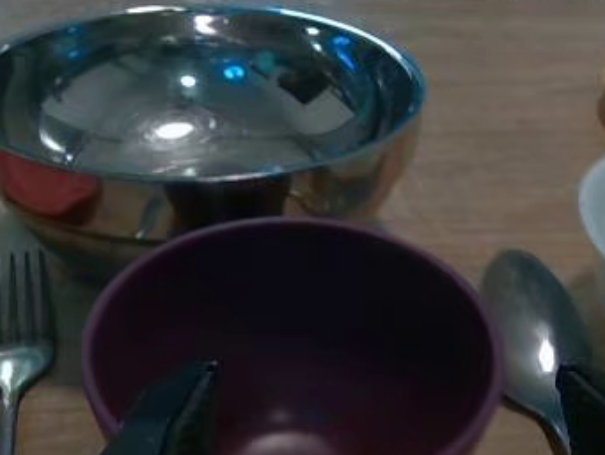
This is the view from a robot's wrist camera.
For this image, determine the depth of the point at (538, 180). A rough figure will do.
Approximately 366mm

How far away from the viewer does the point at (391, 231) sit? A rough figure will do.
Approximately 315mm

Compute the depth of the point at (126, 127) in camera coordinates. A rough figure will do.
Approximately 318mm

